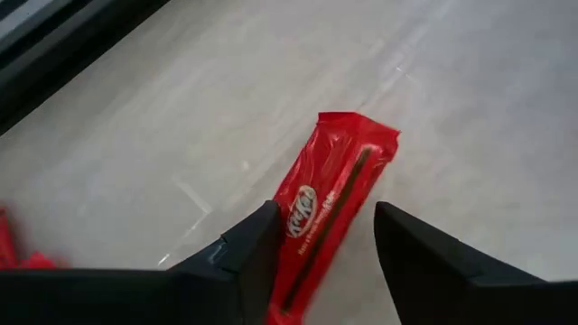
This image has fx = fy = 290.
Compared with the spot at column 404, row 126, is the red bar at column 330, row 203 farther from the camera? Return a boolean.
False
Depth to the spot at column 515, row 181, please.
12.5 cm
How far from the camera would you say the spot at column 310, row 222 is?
10.2 cm
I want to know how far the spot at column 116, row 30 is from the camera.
13.7 cm
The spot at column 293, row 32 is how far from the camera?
14.1 cm
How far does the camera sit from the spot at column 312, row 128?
13.1 cm
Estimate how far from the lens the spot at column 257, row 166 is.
12.7 cm
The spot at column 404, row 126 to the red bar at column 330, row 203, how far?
5.6 cm
